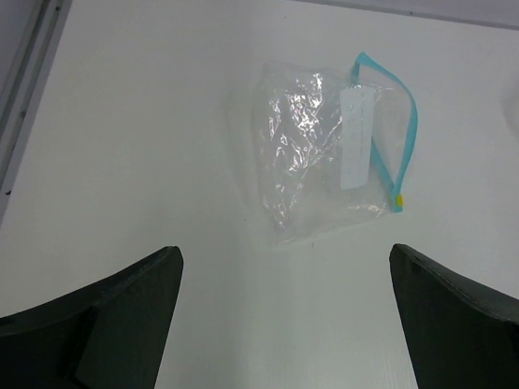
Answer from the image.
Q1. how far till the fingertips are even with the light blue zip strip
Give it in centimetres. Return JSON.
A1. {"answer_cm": 25.6}

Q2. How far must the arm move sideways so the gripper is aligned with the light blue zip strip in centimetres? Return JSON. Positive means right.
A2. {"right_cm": 14.4}

